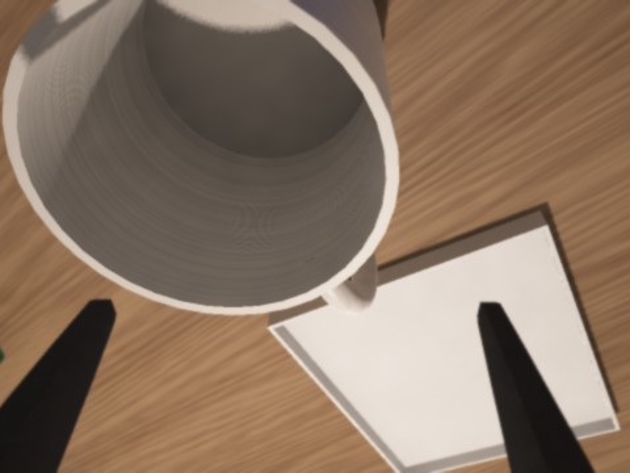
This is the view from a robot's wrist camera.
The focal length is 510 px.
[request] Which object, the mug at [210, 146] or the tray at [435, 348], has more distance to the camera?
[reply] tray
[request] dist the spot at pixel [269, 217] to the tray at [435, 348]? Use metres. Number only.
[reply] 0.15
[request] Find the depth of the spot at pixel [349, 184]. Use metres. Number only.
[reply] 0.17
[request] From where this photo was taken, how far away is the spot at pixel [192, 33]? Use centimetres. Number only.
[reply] 19
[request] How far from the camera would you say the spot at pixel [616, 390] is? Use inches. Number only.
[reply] 12
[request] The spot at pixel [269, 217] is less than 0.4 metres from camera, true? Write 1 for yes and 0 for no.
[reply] 1
